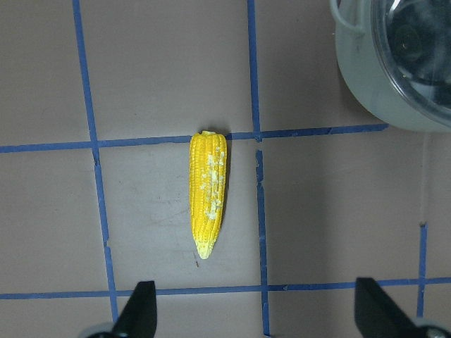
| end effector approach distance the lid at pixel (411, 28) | 25.8 cm |
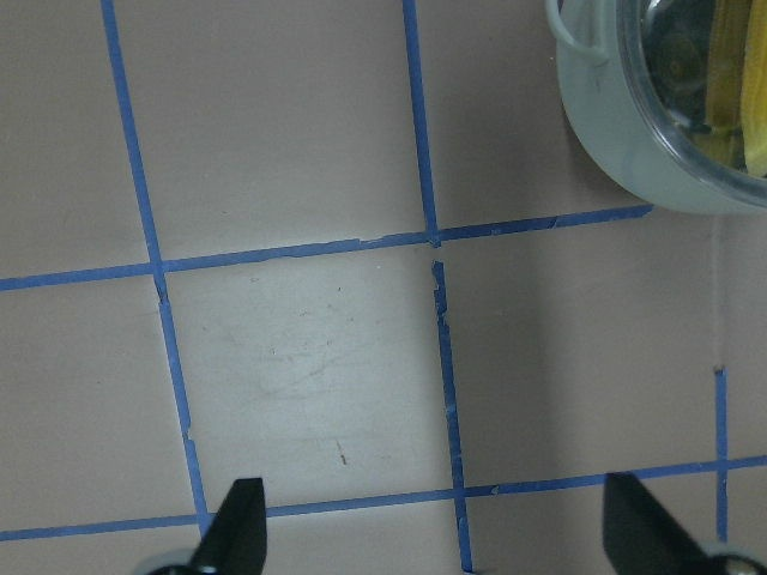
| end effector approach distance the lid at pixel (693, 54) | 26.1 cm |
